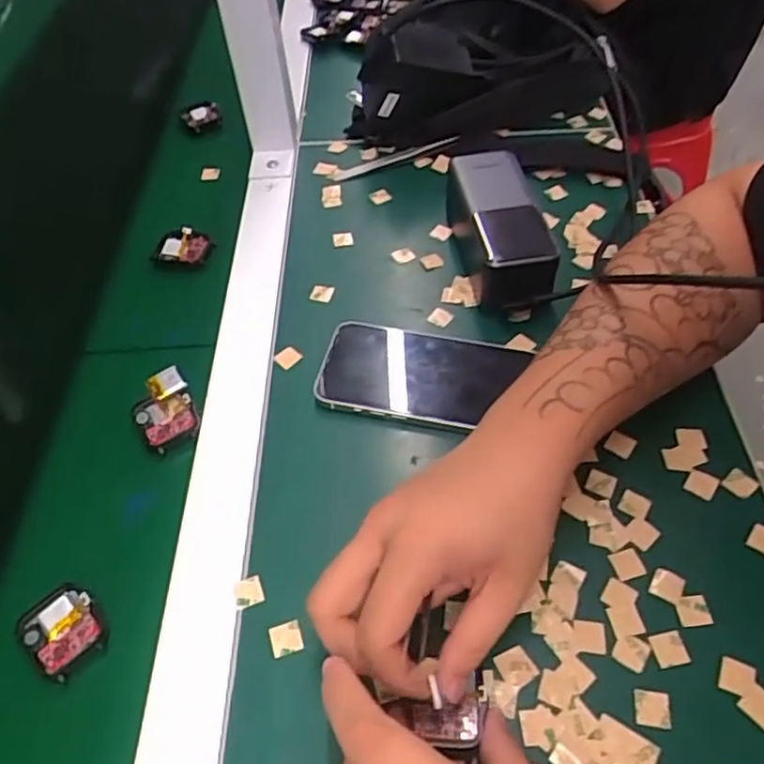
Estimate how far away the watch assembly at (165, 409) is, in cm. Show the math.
Opposite edges: (158, 372), (192, 439)
True size ≈ 5.0 cm
Size in the image = √((192 - 158)² + (439 - 372)²) = 75 px
Focal length ≈ 650 px
Distance = focal length · true size / size in the image = 650 · 5.0 / 75 = 43.3 cm
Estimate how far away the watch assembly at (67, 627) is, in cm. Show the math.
Opposite edges: (31, 656), (97, 603)
True size ≈ 4.5 cm
Size in the image = √((97 - 31)² + (656 - 603)²) = 85 px
Distance = focal length · true size / size in the image = 650 · 4.5 / 85 = 34.4 cm
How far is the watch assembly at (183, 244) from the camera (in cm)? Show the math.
Opposite edges: (157, 246), (214, 246)
True size ≈ 4.7 cm
Size in the image = 214 - 157 = 57 px
Distance = focal length · true size / size in the image = 650 · 4.7 / 57 = 53.6 cm
